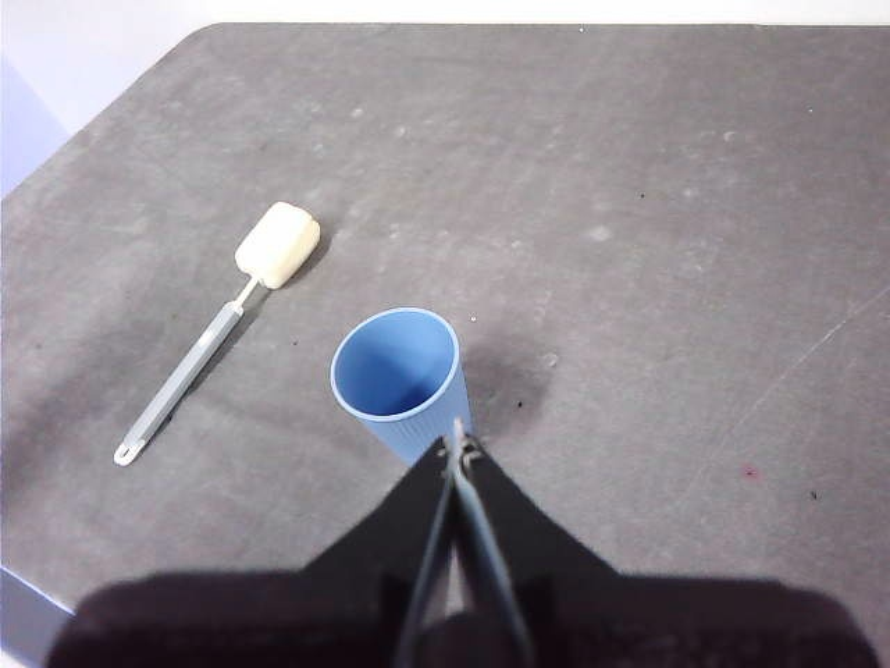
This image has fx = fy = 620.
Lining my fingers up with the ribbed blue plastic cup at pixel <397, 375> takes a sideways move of 41 mm left.
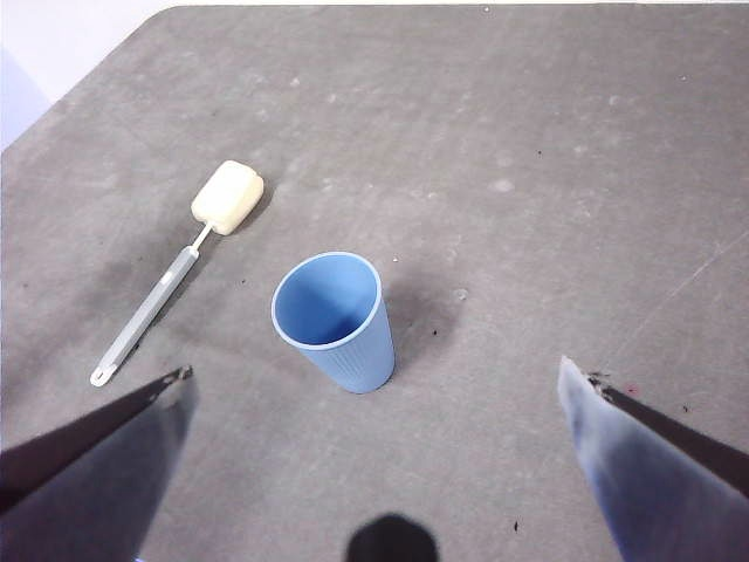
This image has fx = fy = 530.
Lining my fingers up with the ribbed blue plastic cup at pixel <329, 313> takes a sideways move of 44 mm left.
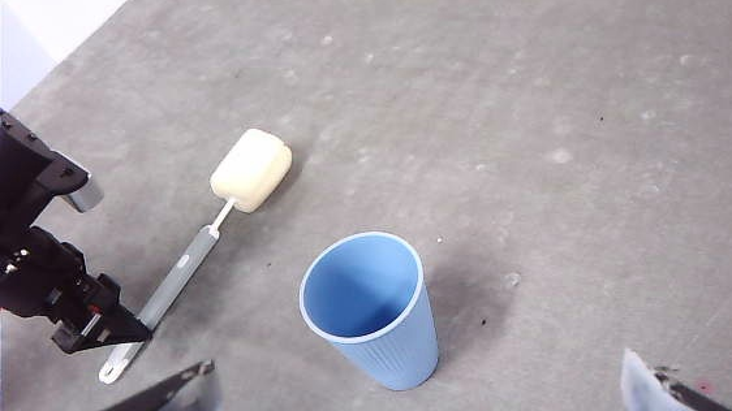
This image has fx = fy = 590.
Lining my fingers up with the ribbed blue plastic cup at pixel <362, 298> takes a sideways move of 47 mm left.
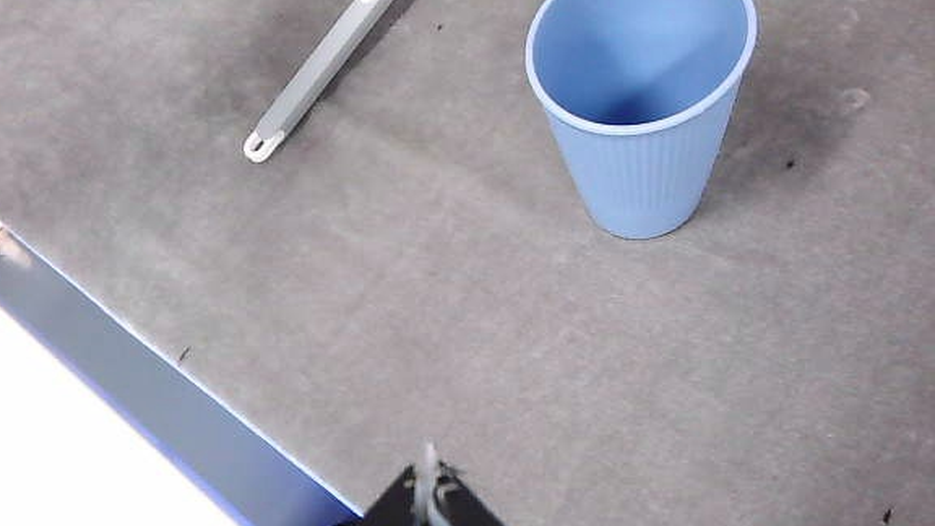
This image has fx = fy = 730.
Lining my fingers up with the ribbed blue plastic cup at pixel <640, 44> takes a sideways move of 89 mm right.
